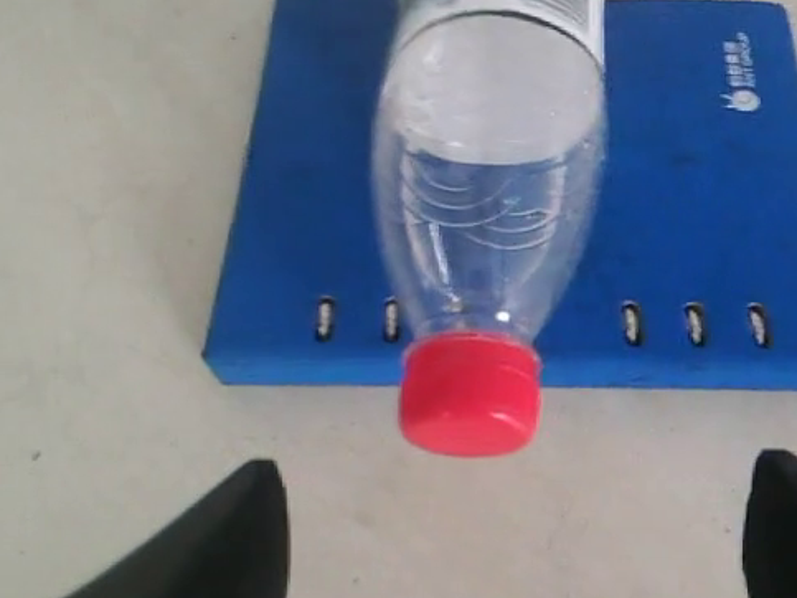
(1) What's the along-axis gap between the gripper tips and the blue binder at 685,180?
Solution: approx. 15.8 centimeters
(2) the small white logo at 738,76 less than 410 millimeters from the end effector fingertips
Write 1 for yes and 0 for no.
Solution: 1
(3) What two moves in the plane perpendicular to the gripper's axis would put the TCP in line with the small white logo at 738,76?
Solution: 7.8 centimeters to the right, 4.5 centimeters up
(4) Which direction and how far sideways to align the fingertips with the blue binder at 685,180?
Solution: 5.5 centimeters to the right
